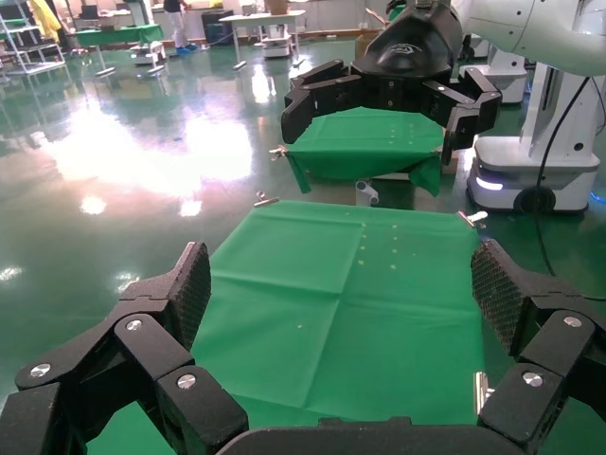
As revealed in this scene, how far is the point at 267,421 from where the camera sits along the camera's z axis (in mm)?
593

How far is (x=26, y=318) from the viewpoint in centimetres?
170.7

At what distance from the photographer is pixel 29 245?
2157 millimetres

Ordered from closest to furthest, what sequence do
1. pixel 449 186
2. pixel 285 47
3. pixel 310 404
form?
pixel 310 404 → pixel 449 186 → pixel 285 47

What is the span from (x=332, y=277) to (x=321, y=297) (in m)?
0.07

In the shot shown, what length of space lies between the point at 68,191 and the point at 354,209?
2.28 metres

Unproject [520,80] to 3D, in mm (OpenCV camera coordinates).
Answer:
(1893, -1282, 3525)

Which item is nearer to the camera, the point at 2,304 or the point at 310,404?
the point at 310,404

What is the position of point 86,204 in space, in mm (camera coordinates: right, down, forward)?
(-1307, -140, 2521)

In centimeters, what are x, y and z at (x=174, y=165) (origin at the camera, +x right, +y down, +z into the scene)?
(-91.5, -44.3, 297.8)

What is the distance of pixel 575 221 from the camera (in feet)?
6.60

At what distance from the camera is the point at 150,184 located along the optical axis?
2.74m

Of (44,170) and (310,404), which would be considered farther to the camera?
(44,170)

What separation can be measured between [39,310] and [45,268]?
30.8cm

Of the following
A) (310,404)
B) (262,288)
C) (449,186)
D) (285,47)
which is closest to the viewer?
(310,404)

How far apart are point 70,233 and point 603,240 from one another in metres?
2.69

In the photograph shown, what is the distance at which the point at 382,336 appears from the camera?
0.72m

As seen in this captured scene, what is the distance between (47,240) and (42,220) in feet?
0.81

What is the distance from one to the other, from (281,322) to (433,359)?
0.27 metres

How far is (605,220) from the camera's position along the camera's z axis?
6.608 feet

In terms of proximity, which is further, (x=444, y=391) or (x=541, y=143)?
(x=541, y=143)

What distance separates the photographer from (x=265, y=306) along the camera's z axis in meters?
0.79

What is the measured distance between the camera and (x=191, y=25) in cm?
627.8
